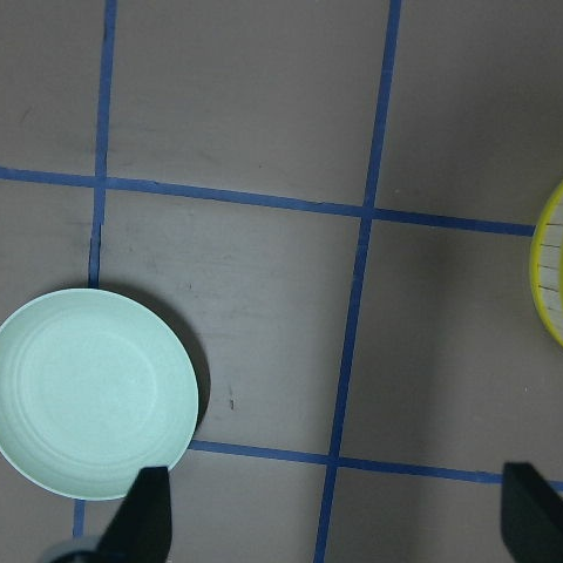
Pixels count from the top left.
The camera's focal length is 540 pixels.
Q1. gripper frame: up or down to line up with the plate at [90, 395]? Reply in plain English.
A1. In the tool frame, pointing straight at the plate at [90, 395] requires the gripper to move down.

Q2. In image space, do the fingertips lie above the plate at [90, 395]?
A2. No.

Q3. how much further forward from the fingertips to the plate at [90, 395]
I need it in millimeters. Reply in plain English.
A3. In the pointing direction, the distance still to close between the jaws and the plate at [90, 395] is 343 millimeters.

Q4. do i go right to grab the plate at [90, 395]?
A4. No.

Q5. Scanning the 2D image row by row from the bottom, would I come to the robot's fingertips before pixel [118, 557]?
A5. No.

